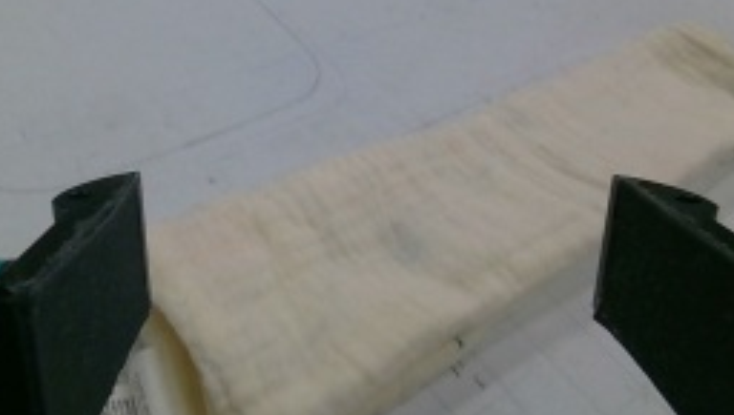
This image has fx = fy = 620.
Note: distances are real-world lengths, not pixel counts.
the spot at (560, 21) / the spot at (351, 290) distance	23.8 cm.
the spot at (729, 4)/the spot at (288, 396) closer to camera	The spot at (288, 396).
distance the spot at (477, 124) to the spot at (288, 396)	13.4 cm.
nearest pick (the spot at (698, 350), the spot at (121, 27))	The spot at (698, 350).
